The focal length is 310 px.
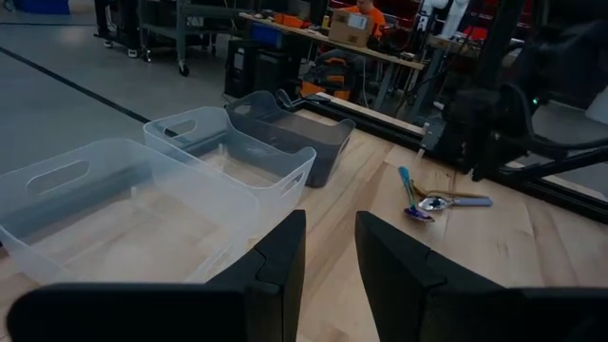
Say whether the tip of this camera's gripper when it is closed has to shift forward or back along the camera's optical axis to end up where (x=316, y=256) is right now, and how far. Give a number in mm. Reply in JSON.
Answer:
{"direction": "forward", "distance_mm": 250}

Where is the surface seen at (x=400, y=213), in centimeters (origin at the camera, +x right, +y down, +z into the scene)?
(14.6, 6.1, 47.7)

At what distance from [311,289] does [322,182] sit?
0.643ft

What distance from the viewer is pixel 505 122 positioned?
0.422 meters

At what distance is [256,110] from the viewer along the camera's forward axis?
0.565m

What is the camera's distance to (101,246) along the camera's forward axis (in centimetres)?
30.6

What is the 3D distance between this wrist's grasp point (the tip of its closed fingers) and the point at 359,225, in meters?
0.012

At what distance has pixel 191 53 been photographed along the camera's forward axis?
418.8cm

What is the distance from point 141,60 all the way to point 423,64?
307.9 cm

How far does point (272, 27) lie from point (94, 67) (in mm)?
1848

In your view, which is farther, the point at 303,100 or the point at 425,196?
the point at 303,100

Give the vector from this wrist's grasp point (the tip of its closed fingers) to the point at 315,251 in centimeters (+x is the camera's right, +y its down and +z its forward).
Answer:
(0.2, 7.3, 25.9)

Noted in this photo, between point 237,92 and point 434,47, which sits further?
point 237,92

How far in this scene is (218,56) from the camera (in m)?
4.340

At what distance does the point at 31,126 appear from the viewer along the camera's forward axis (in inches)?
77.22

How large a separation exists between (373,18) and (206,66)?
224.1 cm

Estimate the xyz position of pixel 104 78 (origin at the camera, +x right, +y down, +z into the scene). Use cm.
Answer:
(-191.2, -90.5, 288.3)

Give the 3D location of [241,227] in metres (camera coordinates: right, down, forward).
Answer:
(-0.076, 0.063, 0.364)

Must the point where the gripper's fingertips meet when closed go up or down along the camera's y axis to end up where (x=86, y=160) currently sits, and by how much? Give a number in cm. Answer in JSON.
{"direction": "up", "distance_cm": 3.4}

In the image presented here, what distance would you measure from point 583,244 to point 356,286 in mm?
448

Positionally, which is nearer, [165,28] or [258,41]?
[258,41]

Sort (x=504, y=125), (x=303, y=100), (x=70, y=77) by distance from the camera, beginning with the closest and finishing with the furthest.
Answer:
1. (x=504, y=125)
2. (x=303, y=100)
3. (x=70, y=77)

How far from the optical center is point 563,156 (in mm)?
379

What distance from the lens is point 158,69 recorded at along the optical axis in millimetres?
3381

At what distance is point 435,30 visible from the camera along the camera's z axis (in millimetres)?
2387

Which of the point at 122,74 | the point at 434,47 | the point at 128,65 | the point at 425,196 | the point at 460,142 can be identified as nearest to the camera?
the point at 425,196

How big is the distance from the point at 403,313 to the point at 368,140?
65.4cm
